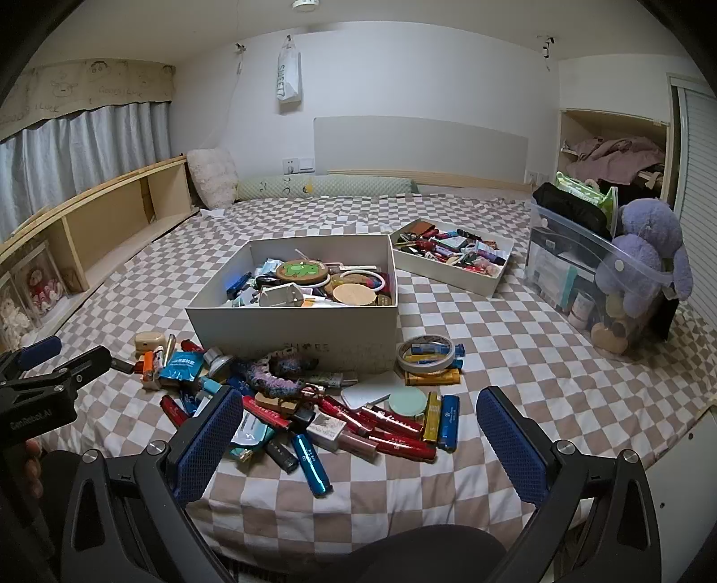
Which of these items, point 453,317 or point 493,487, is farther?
point 453,317

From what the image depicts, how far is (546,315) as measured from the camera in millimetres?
486

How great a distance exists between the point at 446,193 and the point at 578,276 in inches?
37.85

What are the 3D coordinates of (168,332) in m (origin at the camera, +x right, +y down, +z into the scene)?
(-0.392, 0.049, 0.461)

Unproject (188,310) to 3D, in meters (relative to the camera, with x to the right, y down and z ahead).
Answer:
(-0.250, 0.003, 0.345)

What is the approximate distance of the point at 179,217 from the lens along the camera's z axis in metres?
1.023

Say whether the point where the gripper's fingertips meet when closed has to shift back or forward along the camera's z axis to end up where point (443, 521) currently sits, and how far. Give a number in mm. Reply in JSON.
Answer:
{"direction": "forward", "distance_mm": 81}

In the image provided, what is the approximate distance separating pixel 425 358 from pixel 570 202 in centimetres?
41.4

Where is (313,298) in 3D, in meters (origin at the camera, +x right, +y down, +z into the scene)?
(-0.068, -0.014, 0.385)

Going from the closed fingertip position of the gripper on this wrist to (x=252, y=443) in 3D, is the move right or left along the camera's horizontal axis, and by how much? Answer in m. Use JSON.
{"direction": "left", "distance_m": 0.122}

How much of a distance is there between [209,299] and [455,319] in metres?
0.434

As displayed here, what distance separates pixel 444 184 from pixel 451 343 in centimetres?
120.2

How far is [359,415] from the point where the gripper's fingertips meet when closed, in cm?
22.0

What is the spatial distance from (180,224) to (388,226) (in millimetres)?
880

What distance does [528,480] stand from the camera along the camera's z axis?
0.062m

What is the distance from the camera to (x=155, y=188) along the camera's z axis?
975 mm

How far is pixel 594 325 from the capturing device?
40.3 cm

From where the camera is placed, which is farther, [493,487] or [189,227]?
[189,227]

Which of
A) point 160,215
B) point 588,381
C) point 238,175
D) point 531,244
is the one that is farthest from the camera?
point 238,175

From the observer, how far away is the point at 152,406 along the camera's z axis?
0.308 m

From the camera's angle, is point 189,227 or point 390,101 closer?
point 189,227

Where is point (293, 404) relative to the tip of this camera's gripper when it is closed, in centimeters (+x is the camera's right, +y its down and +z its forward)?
(-8.3, 8.0, 18.6)

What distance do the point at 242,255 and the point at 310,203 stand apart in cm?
71.3

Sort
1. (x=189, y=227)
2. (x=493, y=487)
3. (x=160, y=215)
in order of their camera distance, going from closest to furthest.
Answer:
1. (x=493, y=487)
2. (x=189, y=227)
3. (x=160, y=215)

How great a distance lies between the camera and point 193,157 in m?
0.937

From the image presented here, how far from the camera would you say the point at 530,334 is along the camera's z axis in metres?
0.439

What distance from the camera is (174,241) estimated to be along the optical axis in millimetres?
841
